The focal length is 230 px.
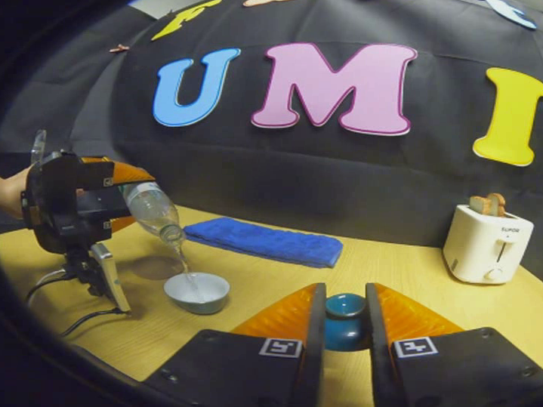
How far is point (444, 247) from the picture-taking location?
1.338 feet

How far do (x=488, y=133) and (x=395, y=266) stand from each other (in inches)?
16.24

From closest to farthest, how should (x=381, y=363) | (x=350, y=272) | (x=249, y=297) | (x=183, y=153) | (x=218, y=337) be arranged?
1. (x=381, y=363)
2. (x=218, y=337)
3. (x=249, y=297)
4. (x=350, y=272)
5. (x=183, y=153)

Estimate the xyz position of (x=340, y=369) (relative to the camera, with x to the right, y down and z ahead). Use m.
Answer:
(0.047, 0.178, 0.151)

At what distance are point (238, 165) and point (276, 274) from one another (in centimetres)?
35.8

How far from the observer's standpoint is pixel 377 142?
0.437 metres

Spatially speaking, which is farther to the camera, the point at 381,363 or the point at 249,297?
the point at 249,297

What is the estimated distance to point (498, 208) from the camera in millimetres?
263

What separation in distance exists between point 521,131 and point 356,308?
60.8 cm

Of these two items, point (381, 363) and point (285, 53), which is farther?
point (285, 53)

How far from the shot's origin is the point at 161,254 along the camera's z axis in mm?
397

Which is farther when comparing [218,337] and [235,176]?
[235,176]

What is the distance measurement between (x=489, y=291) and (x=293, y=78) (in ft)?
2.165

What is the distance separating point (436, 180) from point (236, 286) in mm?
466

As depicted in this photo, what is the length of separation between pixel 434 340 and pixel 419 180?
470 millimetres

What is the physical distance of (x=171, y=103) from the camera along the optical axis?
2.086 feet

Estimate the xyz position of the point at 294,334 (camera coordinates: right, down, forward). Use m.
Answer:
(0.005, 0.061, 0.079)

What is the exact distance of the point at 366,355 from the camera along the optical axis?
6.54 inches

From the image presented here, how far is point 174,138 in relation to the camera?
2.263 feet

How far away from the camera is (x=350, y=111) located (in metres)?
0.439

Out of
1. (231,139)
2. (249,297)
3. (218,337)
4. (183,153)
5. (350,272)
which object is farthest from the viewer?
(183,153)

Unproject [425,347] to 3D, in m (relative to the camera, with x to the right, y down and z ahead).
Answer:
(0.046, 0.057, 0.048)

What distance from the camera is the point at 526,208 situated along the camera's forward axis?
288 millimetres
